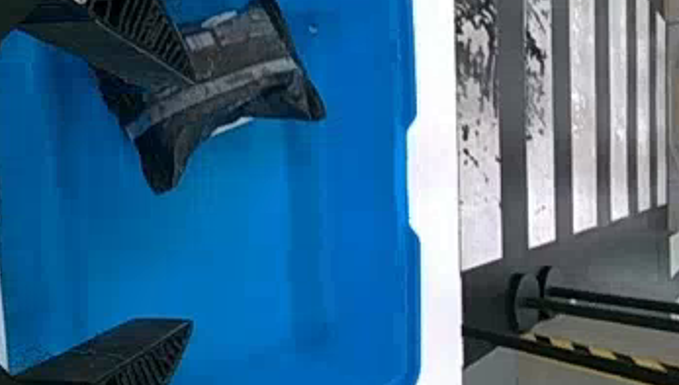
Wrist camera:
Give me the direct distance from the surface at (x=517, y=284) to the shiny black plastic packet at (x=226, y=81).
=> ~2.33 m
